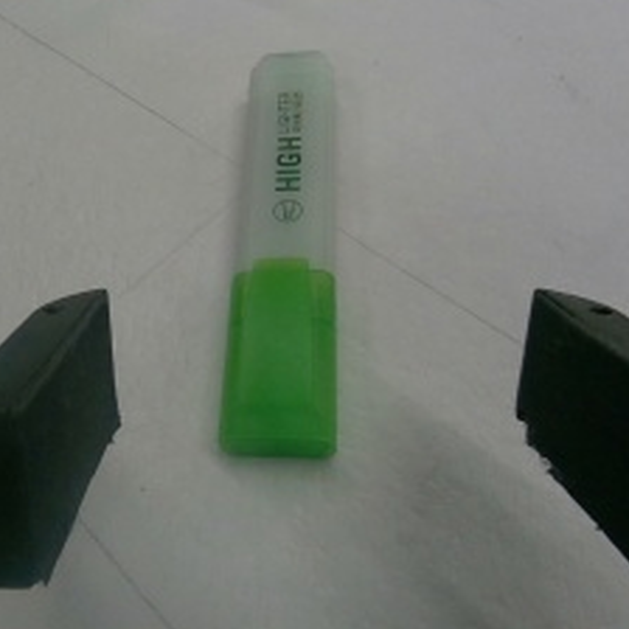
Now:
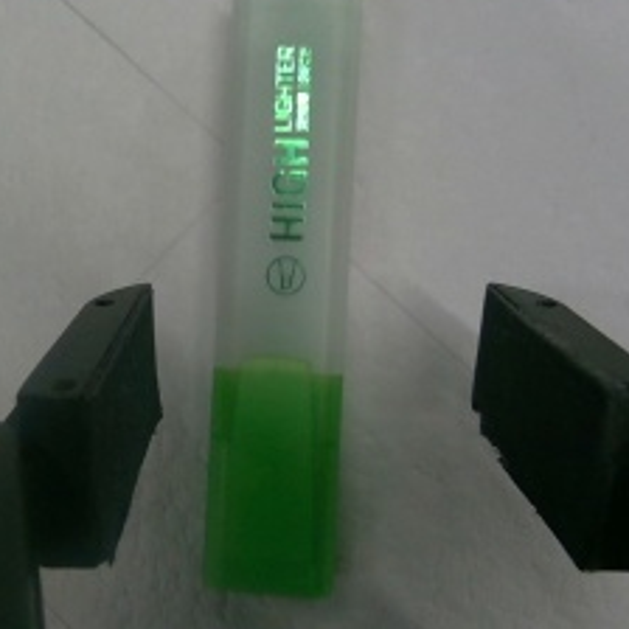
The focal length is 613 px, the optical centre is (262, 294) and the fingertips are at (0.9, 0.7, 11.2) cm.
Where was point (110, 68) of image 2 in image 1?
[163, 132]
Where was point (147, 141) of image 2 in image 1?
[186, 169]
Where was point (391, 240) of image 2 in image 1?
[369, 216]
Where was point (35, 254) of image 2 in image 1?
[96, 237]
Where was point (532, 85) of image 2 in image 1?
[458, 126]
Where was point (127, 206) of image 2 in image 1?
[170, 204]
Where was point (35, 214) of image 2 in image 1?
[100, 213]
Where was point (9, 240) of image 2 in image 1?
[78, 230]
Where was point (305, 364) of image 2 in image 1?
[303, 262]
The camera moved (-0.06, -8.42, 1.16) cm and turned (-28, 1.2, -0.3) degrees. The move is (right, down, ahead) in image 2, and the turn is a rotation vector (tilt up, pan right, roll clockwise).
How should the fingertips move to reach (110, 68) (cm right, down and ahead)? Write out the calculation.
Match in image 1: (163, 132)
Lens distortion: small
Without the rotation = (163, 132) rotated by (28, -1.2, 0.3) degrees = (118, -276)
Parallax in y = -276 − 68 = -344 px
Pixels from centre = -276 − 294 = -570 px
Depth = (focal length × move down − pixels from centre × move ahead) / parallax = (613 × (-8.42) − (-570) × 1.16) / (-344) = (-5161.46 − (-661.2)) / (-344) = -4500.26 / (-344) = 13.1 cm
Right of the camera = (x − centre x) × depth / focal length = (110 − 262) × 13.1 / 613 = -3.2 cm
Down from the camera = (y − centre y) × depth / focal length = (68 − 294) × 13.1 / 613 = -4.8 cm
Offset = (right, down, depth) − fingertips = (-3.2, -4.8, 13.1) − (0.9, 0.7, 11.2) = (-4.1, -5.5, 1.9) cm
Is that point where the fingertips would close? no
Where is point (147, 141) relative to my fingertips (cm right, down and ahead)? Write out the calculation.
Match in image 1: (186, 169)
Lens distortion: small
Without the rotation = (186, 169) rotated by (28, -1.2, 0.3) degrees = (152, -214)
Parallax in y = -214 − 141 = -355 px
Pixels from centre = -214 − 294 = -508 px
Depth = (focal length × move down − pixels from centre × move ahead) / parallax = (613 × (-8.42) − (-508) × 1.16) / (-355) = (-5161.46 − (-589.28)) / (-355) = -4572.18 / (-355) = 12.9 cm
Right of the camera = (x − centre x) × depth / focal length = (147 − 262) × 12.9 / 613 = -2.4 cm
Down from the camera = (y − centre y) × depth / focal length = (141 − 294) × 12.9 / 613 = -3.2 cm
Offset = (right, down, depth) − fingertips = (-2.4, -3.2, 12.9) − (0.9, 0.7, 11.2) = (-3.3, -3.9, 1.7) cm
Is that point where the fingertips would close? no
